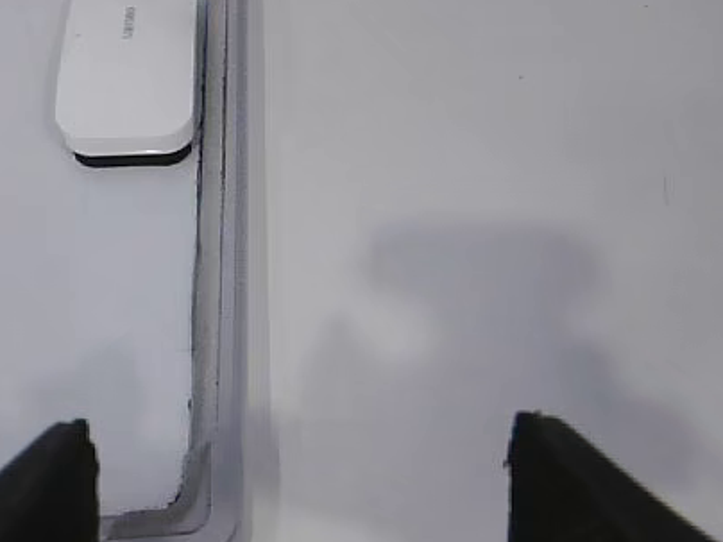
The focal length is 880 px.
> depth from camera for point (317,183)
Report lengths in mm. Answer in a sentence.
Point (317,183) has a depth from the camera of 408 mm.
> In this photo, does point (666,181) lie less than 600 mm from the point the shot was taken from? Write 1 for yes and 0 for no.
1
> Work out which of point (323,276) and point (228,512) is closer to the camera. Answer in a sentence.
From the camera's viewpoint, the closer of point (323,276) and point (228,512) is point (228,512).
> Straight-line distance, point (417,433) to point (228,512) (mm)? Answer in a sentence.
A straight line from point (417,433) to point (228,512) would be 81 mm long.
> Tell me how far into the scene point (187,13) sits, measured from the camera. Report lengths in mm. Answer in a sentence.
Point (187,13) appears at a camera distance of 424 mm.
> What is the depth value of point (407,410) (mm)? Answer in a sentence.
In this image, the depth of point (407,410) is roughly 341 mm.
> Tell me the distance from the viewpoint to point (417,433). Report lengths in mm. Answer in a sentence.
The distance from the camera to point (417,433) is 335 mm.
> Length of the straight line joining point (666,181) and point (323,276) (mm)? Answer in a sentence.
The vector from point (666,181) to point (323,276) has a length of 170 mm.
